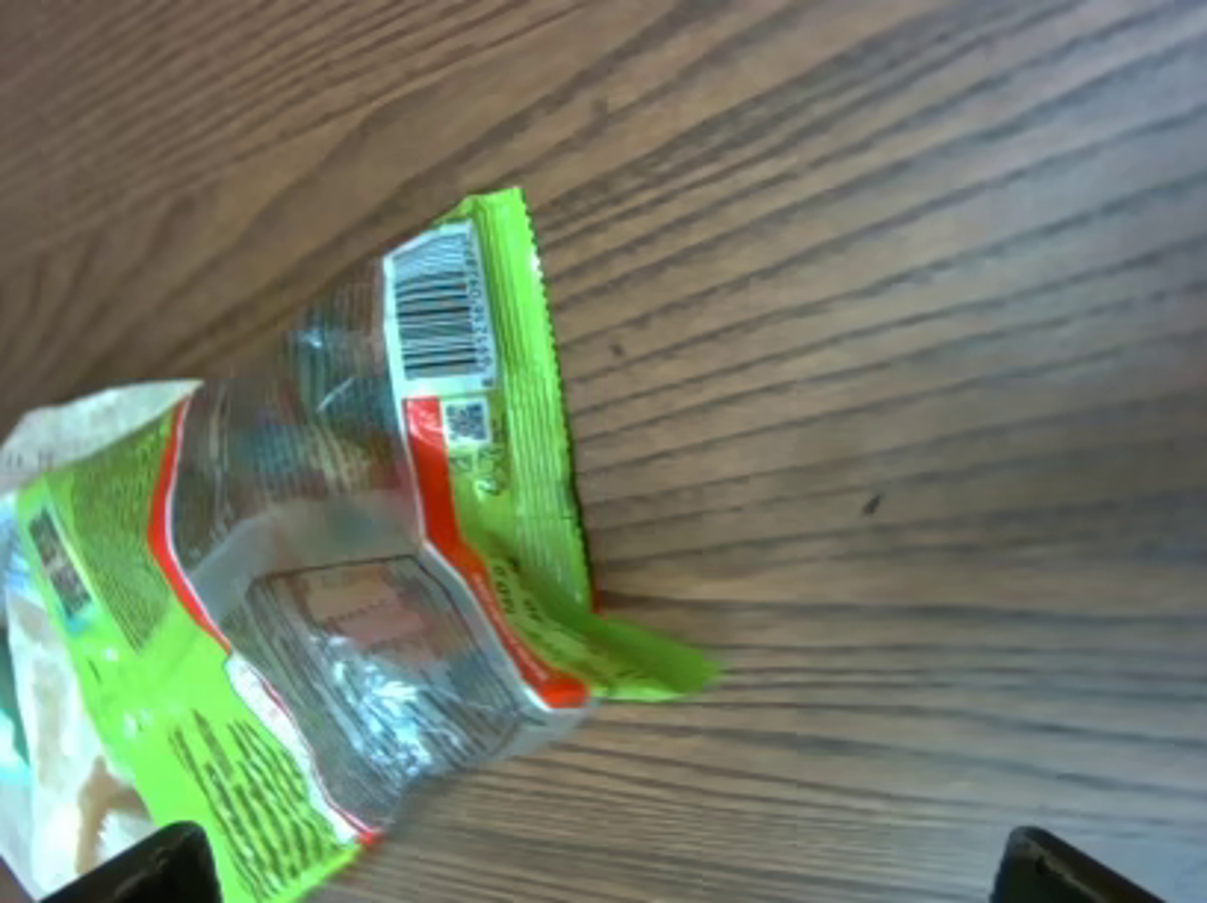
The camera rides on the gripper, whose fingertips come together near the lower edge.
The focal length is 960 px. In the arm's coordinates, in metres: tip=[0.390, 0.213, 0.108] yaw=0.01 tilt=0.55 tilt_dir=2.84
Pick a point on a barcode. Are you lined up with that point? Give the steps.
Barcode: at (438, 296)
Where the gripper would land: (896, 572)
Gap right in the picture: about -0.100 m
Gap up in the picture: about 0.052 m
Picture right, in the arm's axes = (cos(yaw), sin(yaw)) = (cos(0.01), sin(0.01)) = (1.000, 0.010)
Picture up, in the arm's axes = (-sin(yaw), cos(yaw)) = (-0.010, 1.000)
Move = gap right * picture right + gap up * picture up = -0.100 * (1.000, 0.010) + 0.052 * (-0.010, 1.000) = (-0.101, 0.051) m
Goal = tip + move = (0.390, 0.213) + (-0.101, 0.051) = (0.289, 0.264) m
Length of the move = sqrt((-0.101)^2 + 0.051^2) = 0.113 m
Lined up (within 0.02 m)? 0.113 >= 0.02, so no
